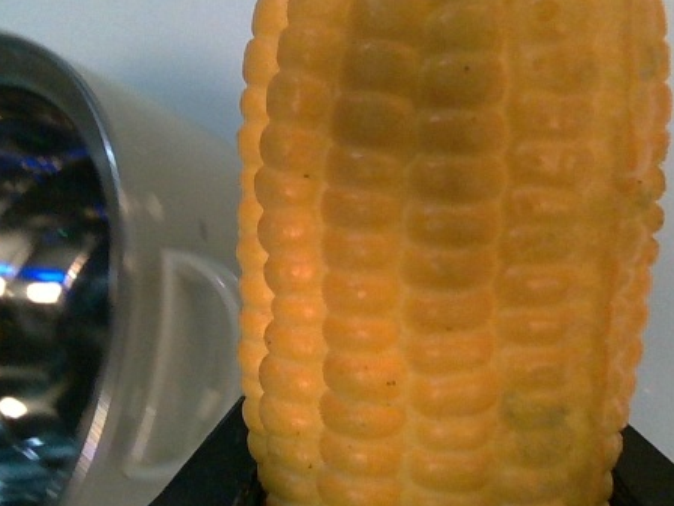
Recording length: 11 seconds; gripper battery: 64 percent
<question>In this photo, does point (x=188, y=320) lie less than 39 centimetres from the point the shot was taken from? Reply YES or NO.</question>
<answer>YES</answer>
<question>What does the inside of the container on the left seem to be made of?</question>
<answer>It seems to be made of shiny metal.</answer>
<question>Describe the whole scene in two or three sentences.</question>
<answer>A large yellow-orange ear of corn fills the middle and right of the view, very close to the camera. To its left is a pale mug-like container with a handle and a shiny, dark, reflective inside. They are seen against a plain, pale grey surface, with dark gripper parts showing at the bottom.</answer>
<question>Which object, point (x=179, y=265) or the point at (x=18, y=320), has more distance to the camera?</question>
<answer>the point at (x=18, y=320)</answer>
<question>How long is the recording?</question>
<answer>The recording is 11 seconds long.</answer>
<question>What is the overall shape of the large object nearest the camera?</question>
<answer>Long and roughly cylindrical</answer>
<question>distance the point at (x=18, y=320) and point (x=593, y=219)</question>
<answer>about 34.3 centimetres</answer>
